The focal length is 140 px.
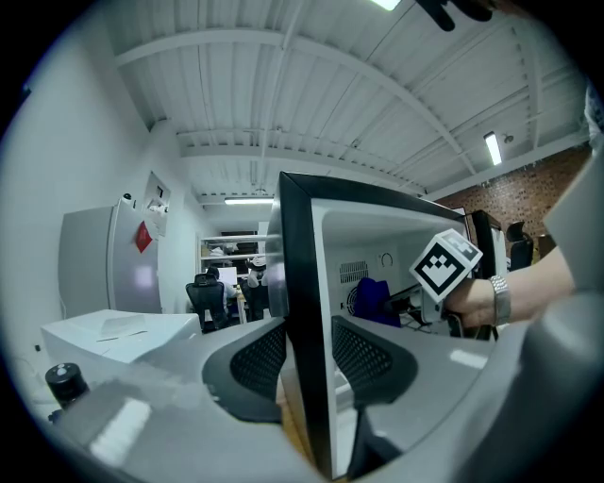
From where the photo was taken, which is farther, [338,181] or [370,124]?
[370,124]

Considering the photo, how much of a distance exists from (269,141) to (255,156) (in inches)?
12.06

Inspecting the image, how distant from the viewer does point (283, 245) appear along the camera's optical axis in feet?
0.30

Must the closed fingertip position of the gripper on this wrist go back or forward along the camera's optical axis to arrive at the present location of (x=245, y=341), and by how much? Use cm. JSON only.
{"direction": "back", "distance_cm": 4.7}

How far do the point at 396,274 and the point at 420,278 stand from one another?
0.844ft

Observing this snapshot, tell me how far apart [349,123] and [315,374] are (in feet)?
7.66

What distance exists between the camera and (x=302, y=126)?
1.59m

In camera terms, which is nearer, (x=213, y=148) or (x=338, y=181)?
(x=338, y=181)

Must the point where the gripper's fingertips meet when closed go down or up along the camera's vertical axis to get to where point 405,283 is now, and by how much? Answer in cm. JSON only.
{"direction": "down", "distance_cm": 6.3}

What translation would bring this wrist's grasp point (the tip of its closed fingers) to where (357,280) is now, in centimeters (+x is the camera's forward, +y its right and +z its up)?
(23.6, 11.7, -3.6)

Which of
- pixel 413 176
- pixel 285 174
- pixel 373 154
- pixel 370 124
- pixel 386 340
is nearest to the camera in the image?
pixel 386 340

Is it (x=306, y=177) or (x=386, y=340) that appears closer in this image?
(x=386, y=340)

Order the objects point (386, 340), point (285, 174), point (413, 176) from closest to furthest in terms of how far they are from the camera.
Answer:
point (386, 340)
point (285, 174)
point (413, 176)

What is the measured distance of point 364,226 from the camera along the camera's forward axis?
0.16 metres

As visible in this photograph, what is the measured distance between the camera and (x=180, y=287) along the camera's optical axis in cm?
171.4

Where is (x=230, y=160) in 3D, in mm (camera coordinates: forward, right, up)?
(2034, -1307, 1436)

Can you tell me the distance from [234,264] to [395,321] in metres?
3.48

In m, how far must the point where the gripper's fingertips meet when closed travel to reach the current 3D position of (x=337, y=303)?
0.23

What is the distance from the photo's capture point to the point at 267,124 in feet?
4.44

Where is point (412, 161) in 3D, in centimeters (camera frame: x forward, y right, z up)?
(223.7, 210.2, 168.5)

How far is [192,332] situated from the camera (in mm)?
292

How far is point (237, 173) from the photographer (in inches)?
93.72

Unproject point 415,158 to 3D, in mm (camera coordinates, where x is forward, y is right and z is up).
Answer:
(2112, 2081, 1698)

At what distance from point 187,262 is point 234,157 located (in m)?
1.98

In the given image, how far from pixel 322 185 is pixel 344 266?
0.881 ft

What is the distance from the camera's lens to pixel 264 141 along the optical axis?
5.148 feet

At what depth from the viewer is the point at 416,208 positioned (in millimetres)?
144
